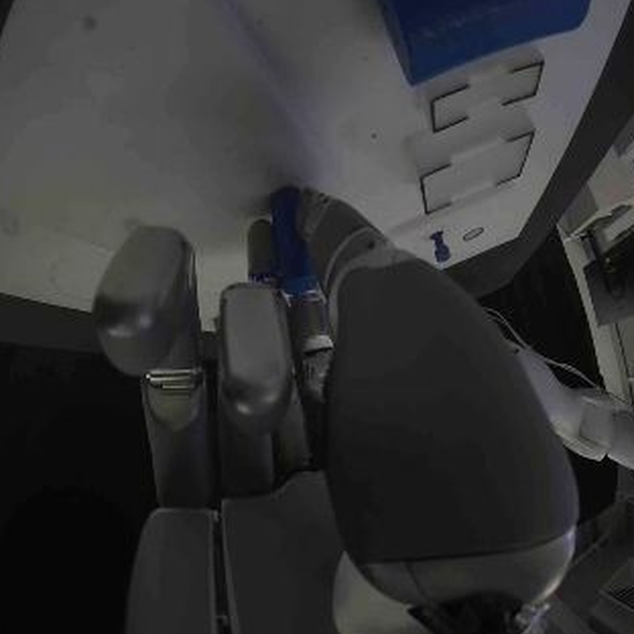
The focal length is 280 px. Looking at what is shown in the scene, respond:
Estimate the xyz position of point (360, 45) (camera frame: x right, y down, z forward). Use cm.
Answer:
(1.3, -7.8, 7.9)

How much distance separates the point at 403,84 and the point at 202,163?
0.086 meters

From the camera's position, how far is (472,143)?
0.110 m

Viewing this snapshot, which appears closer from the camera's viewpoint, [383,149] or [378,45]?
[378,45]

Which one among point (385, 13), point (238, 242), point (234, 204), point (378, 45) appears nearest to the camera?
point (385, 13)

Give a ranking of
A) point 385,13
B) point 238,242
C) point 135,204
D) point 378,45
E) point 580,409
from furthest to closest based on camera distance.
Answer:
point 580,409 > point 238,242 > point 135,204 > point 378,45 > point 385,13

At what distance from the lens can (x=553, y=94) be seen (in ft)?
0.313

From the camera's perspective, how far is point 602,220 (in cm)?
93.7

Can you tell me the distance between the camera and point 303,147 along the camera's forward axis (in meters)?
0.103

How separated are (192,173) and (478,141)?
0.431 ft

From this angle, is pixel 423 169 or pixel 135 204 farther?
pixel 423 169

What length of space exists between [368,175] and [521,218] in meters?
0.221

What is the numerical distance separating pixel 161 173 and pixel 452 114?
4.78 inches

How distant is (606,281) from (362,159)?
67.06 inches

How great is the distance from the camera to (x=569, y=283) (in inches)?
38.66

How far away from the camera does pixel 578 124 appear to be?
11.7 centimetres

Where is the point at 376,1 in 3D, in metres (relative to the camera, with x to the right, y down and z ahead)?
(0.015, -0.079, 0.061)

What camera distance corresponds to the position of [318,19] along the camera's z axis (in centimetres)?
6.8

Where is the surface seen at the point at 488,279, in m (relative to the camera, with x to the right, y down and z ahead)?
(0.353, -0.061, 0.490)

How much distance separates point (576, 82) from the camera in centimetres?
8.6

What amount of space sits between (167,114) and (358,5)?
0.068 m

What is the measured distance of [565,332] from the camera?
3.208 feet
